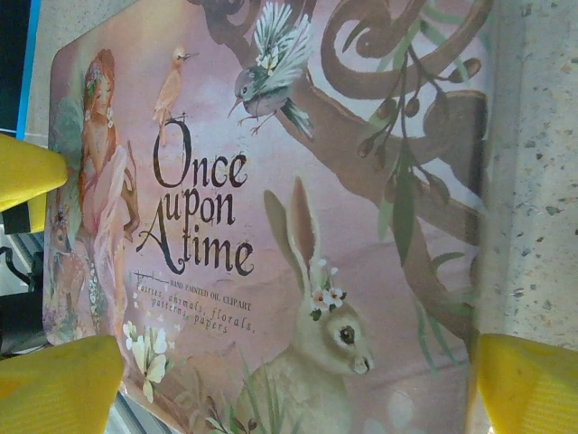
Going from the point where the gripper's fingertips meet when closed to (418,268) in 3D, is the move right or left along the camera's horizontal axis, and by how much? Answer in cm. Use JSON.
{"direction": "right", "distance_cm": 2.8}

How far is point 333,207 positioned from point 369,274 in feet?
0.064

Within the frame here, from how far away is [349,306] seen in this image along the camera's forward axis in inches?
3.56

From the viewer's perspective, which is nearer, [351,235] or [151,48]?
[351,235]

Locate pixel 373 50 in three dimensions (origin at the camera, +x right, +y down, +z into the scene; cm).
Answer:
(2.0, -4.2, 8.6)

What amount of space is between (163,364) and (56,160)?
0.352 ft

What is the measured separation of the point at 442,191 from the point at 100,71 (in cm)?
17.3

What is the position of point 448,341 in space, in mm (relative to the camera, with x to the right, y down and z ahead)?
(35, 26, 77)

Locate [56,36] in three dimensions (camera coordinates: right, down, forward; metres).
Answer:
(-0.292, -0.230, 0.437)

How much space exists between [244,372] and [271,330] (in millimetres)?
20

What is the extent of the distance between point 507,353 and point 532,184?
0.084m

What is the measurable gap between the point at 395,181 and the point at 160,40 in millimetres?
117

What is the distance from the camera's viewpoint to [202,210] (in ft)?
0.417

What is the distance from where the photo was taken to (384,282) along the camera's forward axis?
8.5 centimetres

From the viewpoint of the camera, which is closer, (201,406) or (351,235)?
(351,235)

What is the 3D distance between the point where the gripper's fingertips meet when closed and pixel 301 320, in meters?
0.009

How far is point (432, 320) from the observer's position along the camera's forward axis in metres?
0.078

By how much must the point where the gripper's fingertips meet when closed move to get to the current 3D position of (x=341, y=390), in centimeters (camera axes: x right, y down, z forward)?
(1.2, 1.0, -0.1)

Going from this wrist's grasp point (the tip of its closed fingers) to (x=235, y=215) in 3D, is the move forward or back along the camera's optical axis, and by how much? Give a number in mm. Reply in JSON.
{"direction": "forward", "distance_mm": 23}

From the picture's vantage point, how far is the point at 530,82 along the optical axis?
136mm

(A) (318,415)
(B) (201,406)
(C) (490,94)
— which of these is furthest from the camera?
(B) (201,406)

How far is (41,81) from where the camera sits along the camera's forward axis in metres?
0.472

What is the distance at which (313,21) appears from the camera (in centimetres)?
9.7

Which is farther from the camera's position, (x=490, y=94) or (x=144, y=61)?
(x=144, y=61)

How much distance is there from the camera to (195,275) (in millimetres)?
130

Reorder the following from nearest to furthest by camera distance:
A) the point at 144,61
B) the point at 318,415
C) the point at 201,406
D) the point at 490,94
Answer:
the point at 490,94 < the point at 318,415 < the point at 201,406 < the point at 144,61

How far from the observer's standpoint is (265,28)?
0.108 metres
